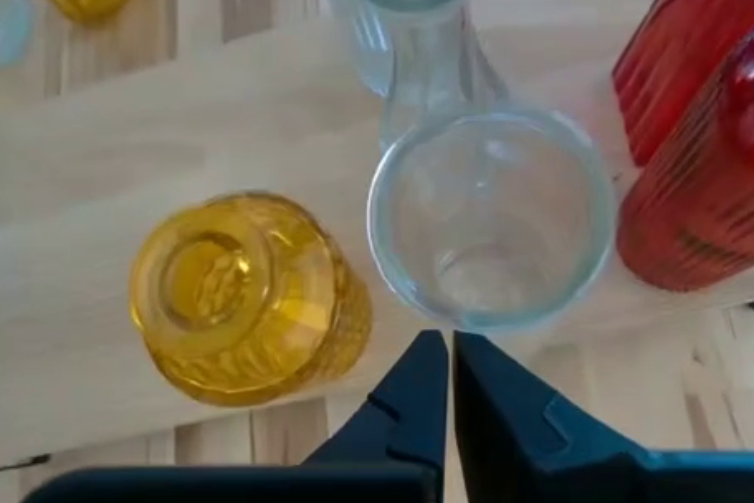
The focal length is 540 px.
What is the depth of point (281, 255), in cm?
16.0
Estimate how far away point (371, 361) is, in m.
0.25
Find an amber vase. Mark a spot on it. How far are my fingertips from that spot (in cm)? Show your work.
Where the fingertips would meet: pixel (448, 351), depth ≈ 10.9 cm
Amber vase: pixel (245, 300), depth ≈ 15.5 cm
Ahead = object depth - fingertip depth = 15.5 - 10.9 = 4.6 cm
Right of the fingertips ≈ -5.4 cm
Down from the fingertips ≈ -0.7 cm
Distance = √(ahead² + right² + down²) = √(4.6² + (-5.4)² + (-0.7)²) = 7.1 cm
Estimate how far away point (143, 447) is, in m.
0.30
